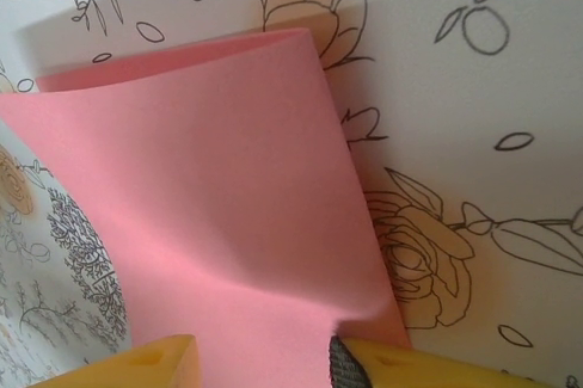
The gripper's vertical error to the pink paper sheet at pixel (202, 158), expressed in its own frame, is 3.9 cm up.
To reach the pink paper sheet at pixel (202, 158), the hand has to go left.
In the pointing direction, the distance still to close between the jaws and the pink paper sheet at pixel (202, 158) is 0.9 cm.
